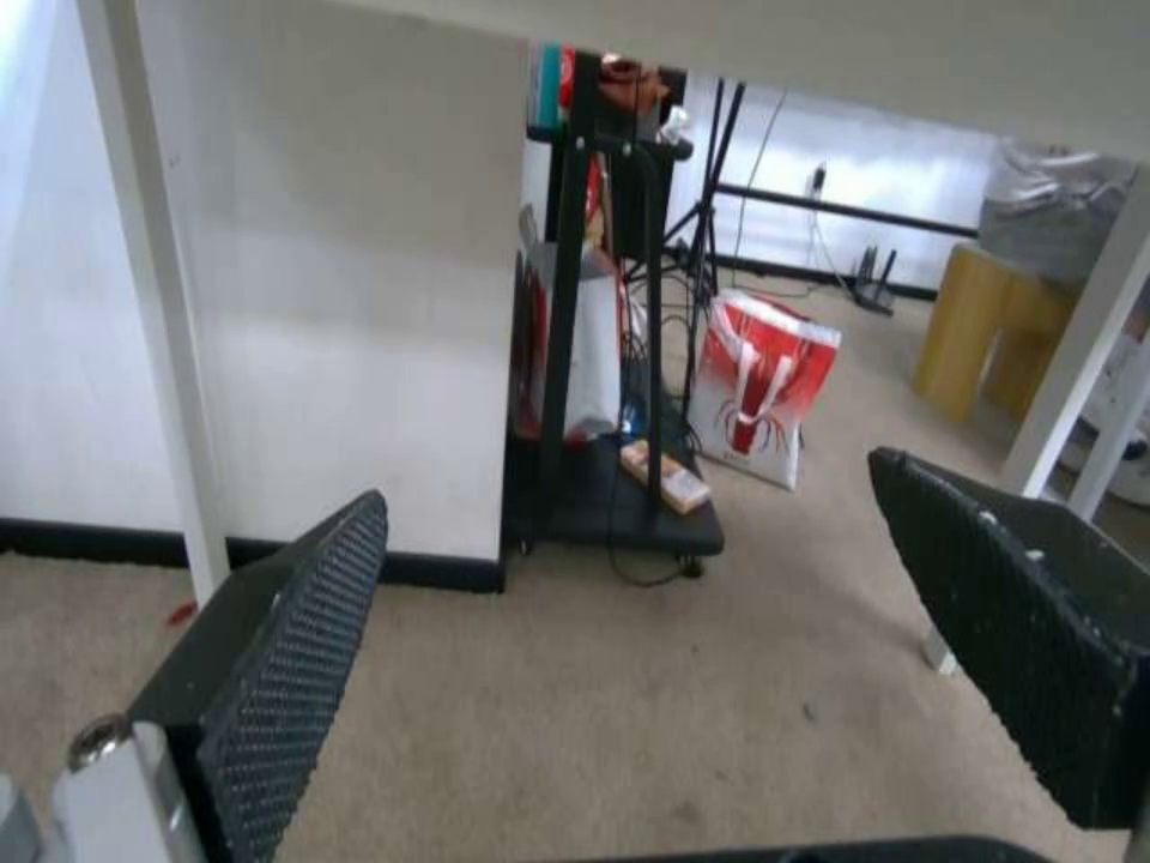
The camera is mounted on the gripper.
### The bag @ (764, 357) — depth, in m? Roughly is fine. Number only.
1.3

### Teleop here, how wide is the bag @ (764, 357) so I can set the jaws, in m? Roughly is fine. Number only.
0.3

